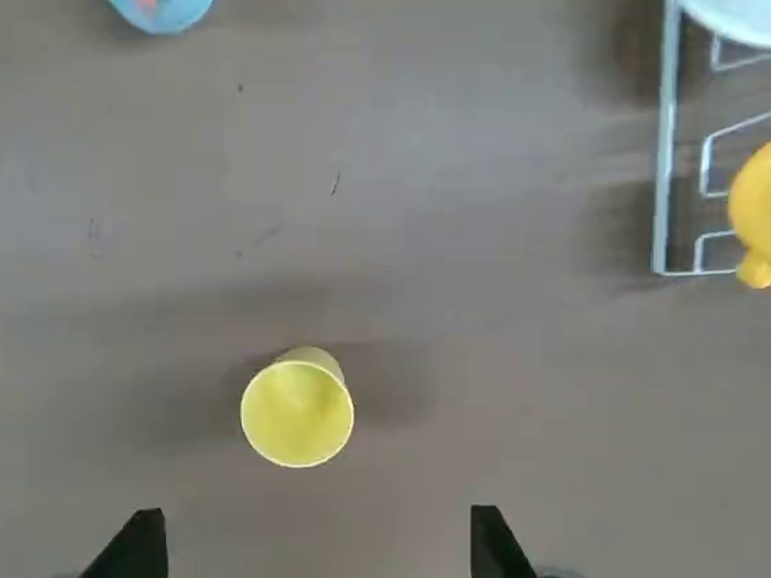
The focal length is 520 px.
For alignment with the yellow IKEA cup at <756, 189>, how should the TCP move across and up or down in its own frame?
0.22 m right / 0.11 m up
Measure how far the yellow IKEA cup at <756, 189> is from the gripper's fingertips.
0.27 m
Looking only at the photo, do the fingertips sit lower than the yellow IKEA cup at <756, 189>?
yes
